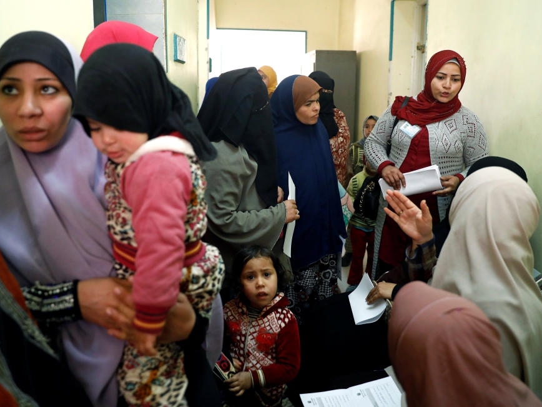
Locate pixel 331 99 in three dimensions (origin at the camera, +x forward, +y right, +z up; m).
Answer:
(3.88, 0.52, 0.91)

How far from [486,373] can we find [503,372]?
0.17 feet

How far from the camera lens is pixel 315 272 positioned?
7.98 ft

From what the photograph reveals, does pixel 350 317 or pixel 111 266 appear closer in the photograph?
pixel 111 266

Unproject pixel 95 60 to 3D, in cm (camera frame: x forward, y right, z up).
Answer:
(86, -34, 28)

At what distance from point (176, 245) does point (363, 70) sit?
658 cm

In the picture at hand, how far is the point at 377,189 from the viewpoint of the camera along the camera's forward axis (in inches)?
113

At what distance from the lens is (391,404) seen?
4.92 ft

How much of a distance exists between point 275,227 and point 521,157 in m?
1.47

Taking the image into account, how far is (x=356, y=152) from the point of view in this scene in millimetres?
4942

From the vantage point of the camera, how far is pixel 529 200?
1.35 metres

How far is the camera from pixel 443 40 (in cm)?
369

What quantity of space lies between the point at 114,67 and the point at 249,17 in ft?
26.4

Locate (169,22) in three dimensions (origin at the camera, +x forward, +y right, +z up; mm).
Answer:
(3636, -837, 1488)

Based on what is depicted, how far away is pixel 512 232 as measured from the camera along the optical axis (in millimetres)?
1297

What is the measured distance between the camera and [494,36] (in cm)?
279

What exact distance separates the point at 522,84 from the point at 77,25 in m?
2.26

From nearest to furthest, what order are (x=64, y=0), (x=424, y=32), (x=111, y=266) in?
(x=111, y=266)
(x=64, y=0)
(x=424, y=32)

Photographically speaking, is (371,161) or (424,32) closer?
(371,161)

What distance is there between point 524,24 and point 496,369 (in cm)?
221

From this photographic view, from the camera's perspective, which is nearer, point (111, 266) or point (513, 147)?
point (111, 266)

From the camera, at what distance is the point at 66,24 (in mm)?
1656

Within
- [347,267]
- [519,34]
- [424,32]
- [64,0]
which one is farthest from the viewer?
[424,32]
